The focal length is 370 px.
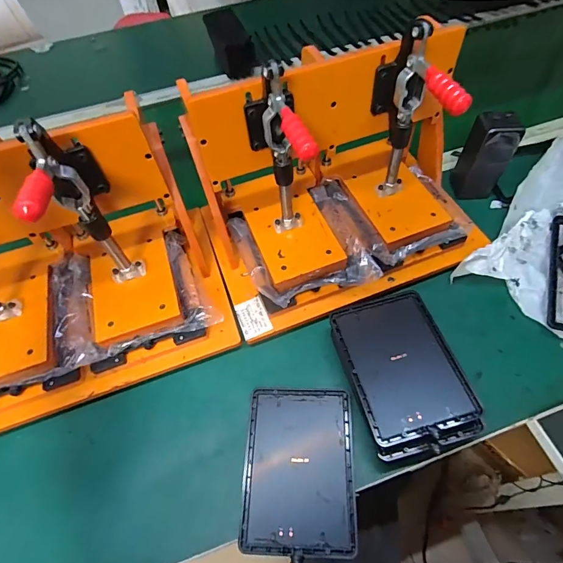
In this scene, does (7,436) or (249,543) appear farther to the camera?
(7,436)

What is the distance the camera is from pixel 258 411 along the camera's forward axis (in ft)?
1.466

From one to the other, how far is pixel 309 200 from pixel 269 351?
0.226 m

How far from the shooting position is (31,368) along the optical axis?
44.8 cm

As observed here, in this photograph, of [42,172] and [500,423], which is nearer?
[42,172]

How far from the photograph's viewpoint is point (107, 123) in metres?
0.364

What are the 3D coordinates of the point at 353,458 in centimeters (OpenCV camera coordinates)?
(8.0, 19.5, 41.3)

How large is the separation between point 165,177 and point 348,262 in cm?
25.9

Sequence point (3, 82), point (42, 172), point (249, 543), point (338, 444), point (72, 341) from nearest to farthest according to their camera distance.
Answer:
1. point (42, 172)
2. point (249, 543)
3. point (338, 444)
4. point (72, 341)
5. point (3, 82)

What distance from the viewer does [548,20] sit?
3.204 ft

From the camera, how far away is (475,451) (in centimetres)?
102.2

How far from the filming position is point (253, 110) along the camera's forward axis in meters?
0.397

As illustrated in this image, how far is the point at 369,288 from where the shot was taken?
50.7 centimetres

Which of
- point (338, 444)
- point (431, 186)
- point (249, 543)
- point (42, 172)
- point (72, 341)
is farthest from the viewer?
point (431, 186)

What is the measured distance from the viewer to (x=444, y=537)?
0.950 meters

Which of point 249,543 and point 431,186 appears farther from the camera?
point 431,186

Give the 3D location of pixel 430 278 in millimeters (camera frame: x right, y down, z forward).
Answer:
(211, -5, 522)

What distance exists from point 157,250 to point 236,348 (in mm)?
175

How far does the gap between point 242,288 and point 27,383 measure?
0.286 meters

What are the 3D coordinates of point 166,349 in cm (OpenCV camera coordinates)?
(-14.6, 8.6, 47.6)

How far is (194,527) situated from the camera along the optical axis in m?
0.487

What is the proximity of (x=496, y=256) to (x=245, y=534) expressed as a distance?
46.8 centimetres

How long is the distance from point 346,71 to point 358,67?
0.050ft
